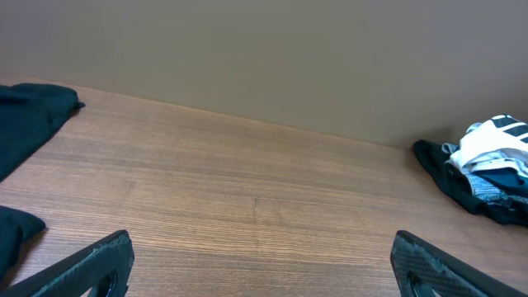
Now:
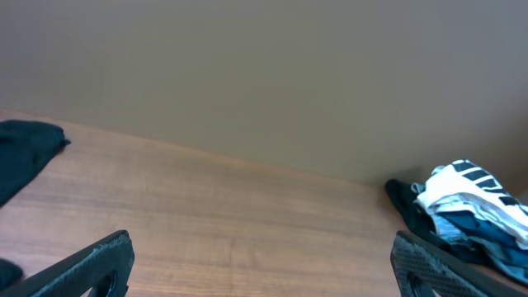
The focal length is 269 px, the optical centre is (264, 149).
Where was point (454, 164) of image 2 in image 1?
[493, 120]
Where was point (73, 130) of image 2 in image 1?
[86, 93]
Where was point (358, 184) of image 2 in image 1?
[383, 146]
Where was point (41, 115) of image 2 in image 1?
[54, 79]
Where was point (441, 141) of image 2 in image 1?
[478, 96]
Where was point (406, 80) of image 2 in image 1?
[441, 26]
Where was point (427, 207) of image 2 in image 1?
[462, 166]
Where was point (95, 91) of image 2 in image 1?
[105, 51]
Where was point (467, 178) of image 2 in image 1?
[509, 134]
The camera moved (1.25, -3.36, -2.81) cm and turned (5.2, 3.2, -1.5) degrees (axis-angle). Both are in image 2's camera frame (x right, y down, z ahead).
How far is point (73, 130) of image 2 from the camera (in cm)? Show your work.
In image 1: (86, 93)
Lens distortion: small
Corrected for the turn = (86, 93) rotated by (-5.2, -3.2, 1.5) degrees = (68, 111)
Disparity in y = 111 - 130 = -19 px
Pixels from centre = 111 - 149 = -38 px
Depth = (focal length * move down - pixels from centre * move ahead) / disparity = (269 * (-3.36) - (-38) * (-2.81)) / (-19) = (-903.84 - 106.78) / (-19) = -1010.62 / (-19) = 53.2 cm
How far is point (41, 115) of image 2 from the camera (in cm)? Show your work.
In image 1: (54, 79)
Lens distortion: small
Corrected for the turn = (54, 79) rotated by (-5.2, -3.2, 1.5) degrees = (35, 96)
Disparity in y = 96 - 115 = -19 px
Pixels from centre = 96 - 149 = -53 px
Depth = (focal length * move down - pixels from centre * move ahead) / disparity = (269 * (-3.36) - (-53) * (-2.81)) / (-19) = (-903.84 - 148.93) / (-19) = -1052.77 / (-19) = 55.4 cm
